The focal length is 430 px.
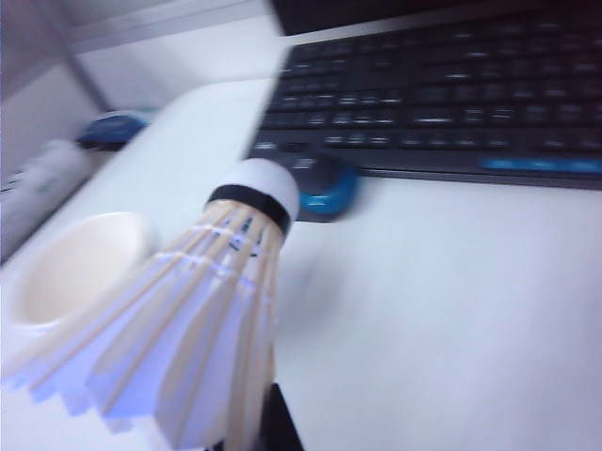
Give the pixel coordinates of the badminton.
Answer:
(202, 319)

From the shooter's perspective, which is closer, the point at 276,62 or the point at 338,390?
the point at 338,390

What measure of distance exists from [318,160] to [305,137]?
0.06m

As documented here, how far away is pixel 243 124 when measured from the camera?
0.47 m

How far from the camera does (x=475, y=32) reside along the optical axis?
32.7cm

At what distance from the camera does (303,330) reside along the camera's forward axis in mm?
252

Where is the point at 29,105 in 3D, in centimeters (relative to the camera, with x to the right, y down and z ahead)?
(-40.4, -17.3, 62.7)

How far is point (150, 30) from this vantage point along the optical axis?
1.850 feet

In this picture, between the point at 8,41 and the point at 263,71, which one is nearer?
the point at 263,71

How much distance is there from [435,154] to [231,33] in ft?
1.10

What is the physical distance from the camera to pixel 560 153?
257 millimetres

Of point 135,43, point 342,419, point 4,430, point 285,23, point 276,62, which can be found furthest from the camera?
point 135,43

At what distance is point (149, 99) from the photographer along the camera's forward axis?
2.201ft

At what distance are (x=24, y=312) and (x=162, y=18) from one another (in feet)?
1.50

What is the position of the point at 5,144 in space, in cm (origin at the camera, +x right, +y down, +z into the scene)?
(-42.3, -11.2, 60.2)

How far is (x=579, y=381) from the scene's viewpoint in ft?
0.61

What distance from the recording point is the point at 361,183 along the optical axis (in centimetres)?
33.1

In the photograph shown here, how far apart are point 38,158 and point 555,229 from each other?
1.954 ft
